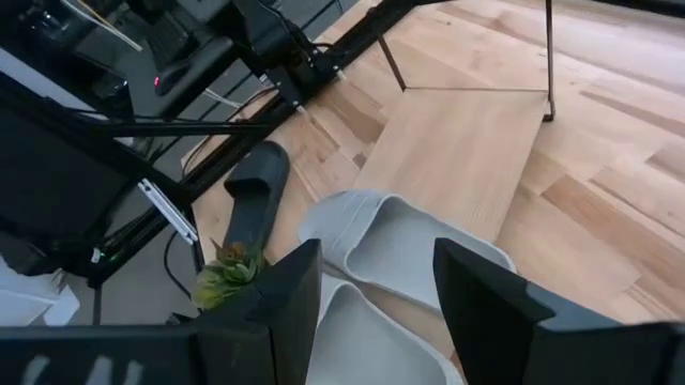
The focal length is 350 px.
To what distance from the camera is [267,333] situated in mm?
55

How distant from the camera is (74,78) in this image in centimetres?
304.8

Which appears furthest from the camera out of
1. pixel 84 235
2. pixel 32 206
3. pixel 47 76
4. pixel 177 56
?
pixel 47 76

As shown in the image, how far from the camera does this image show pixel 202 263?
24.30 inches

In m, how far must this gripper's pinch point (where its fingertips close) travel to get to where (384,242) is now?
0.27

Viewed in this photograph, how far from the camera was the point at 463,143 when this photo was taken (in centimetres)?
41.9

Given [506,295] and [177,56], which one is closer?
[506,295]

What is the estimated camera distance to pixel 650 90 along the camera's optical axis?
1.283 feet

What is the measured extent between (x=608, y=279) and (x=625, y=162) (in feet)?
0.44

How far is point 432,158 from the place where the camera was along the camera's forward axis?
0.43m

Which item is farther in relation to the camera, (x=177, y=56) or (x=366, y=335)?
(x=177, y=56)

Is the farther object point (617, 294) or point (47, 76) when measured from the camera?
point (47, 76)

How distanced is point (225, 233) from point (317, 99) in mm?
318

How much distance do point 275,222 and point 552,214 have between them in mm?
400

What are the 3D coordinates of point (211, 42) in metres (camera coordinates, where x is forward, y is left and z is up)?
(0.991, 0.395, 0.436)

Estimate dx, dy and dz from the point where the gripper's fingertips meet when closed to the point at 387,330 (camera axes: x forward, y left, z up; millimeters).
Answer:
(234, -28, -117)

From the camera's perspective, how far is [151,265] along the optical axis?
0.69 metres

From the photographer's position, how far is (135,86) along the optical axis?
1.11 metres

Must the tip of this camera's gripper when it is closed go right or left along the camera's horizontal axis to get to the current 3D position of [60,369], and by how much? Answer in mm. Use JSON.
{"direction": "left", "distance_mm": 40}

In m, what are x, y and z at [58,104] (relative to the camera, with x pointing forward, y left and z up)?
(0.549, 0.465, 0.143)

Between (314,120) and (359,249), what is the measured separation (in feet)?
1.24

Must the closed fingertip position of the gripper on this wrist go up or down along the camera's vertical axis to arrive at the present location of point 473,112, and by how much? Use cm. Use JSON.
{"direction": "up", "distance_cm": 12.1}

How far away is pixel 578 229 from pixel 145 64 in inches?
51.15

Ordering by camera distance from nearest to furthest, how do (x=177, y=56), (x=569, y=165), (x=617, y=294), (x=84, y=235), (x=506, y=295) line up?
(x=506, y=295) < (x=617, y=294) < (x=569, y=165) < (x=84, y=235) < (x=177, y=56)

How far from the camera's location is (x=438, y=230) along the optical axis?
0.37 m

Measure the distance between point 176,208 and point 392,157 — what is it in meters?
0.46

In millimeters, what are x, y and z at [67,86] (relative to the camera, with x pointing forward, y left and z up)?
(2955, 2418, 928)
